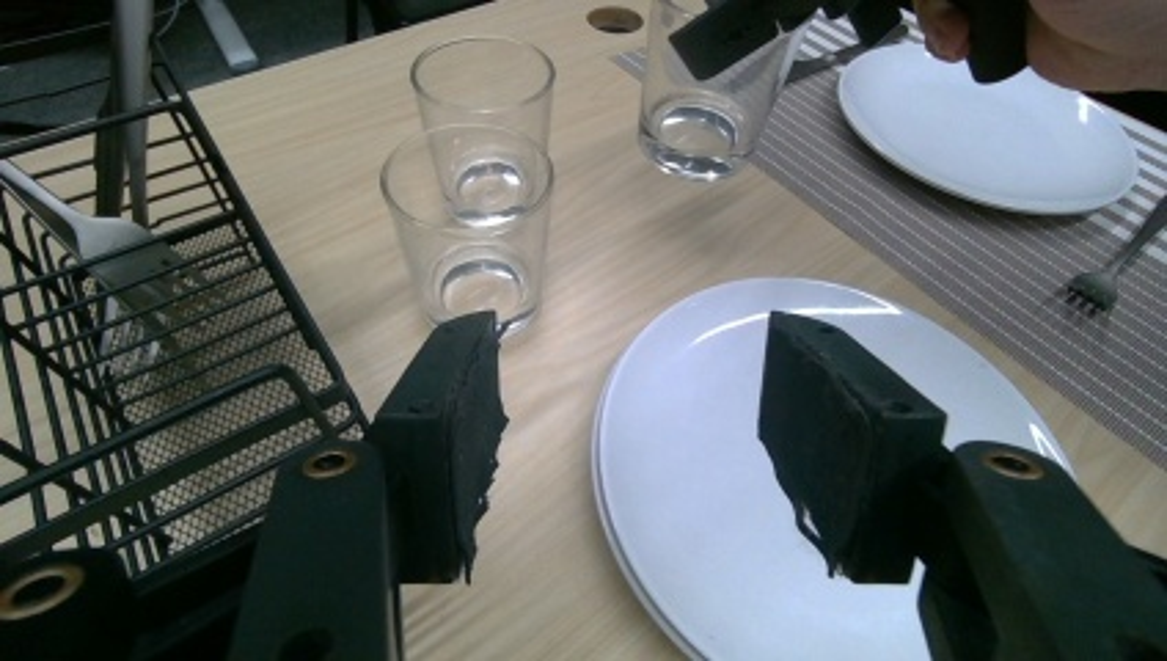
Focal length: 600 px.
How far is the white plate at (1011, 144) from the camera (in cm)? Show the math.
True size ≈ 19.8 cm
Edges: (841, 99), (1136, 167)
Size in the image = sqrt((1136 - 841)^2 + (167 - 99)^2) = 303 px
Distance = focal length * true size / size in the image = 600 * 19.8 / 303 = 39.2 cm
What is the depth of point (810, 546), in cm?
24.6
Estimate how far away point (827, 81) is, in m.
0.478
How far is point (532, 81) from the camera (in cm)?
32.9
